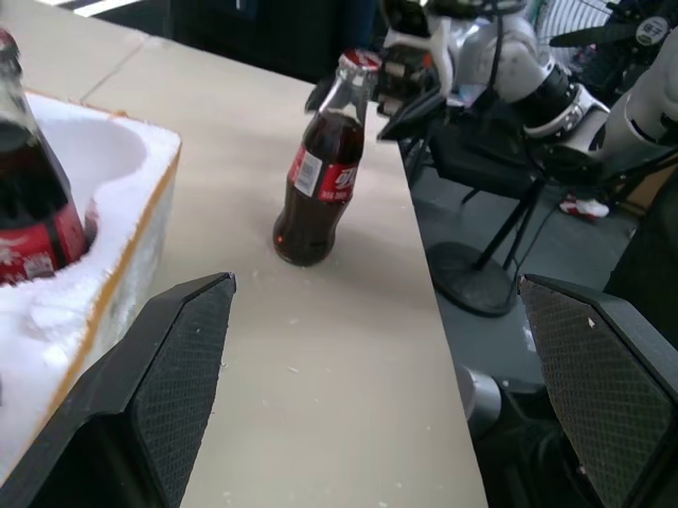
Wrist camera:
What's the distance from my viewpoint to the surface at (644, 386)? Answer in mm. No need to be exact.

Close to 63 mm.

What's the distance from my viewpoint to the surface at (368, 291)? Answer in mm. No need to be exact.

Close to 378 mm.

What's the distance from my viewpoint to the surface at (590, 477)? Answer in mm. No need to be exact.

Close to 73 mm.

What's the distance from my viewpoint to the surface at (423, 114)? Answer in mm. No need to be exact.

Close to 335 mm.

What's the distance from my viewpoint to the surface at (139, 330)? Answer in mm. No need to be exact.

Close to 69 mm.

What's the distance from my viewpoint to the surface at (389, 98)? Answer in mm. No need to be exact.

Close to 367 mm.

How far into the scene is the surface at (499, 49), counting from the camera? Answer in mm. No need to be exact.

Depth: 361 mm.

